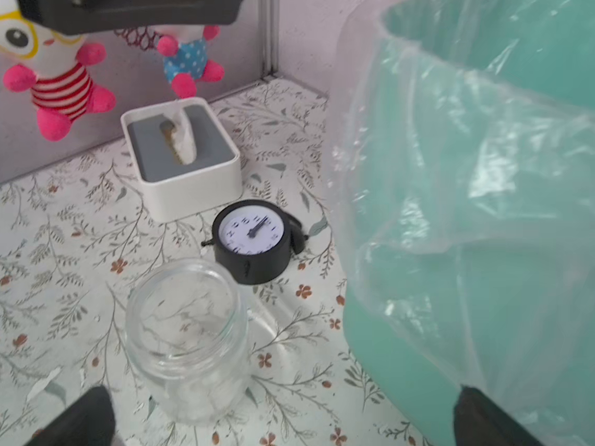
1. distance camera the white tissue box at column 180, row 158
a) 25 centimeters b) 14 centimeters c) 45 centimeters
c
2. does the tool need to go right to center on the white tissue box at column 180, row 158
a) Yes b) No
b
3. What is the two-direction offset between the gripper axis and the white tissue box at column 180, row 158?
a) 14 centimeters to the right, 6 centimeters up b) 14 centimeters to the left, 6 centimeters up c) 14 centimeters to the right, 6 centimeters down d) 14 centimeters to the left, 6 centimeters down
d
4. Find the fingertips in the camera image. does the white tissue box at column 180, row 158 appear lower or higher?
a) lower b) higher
b
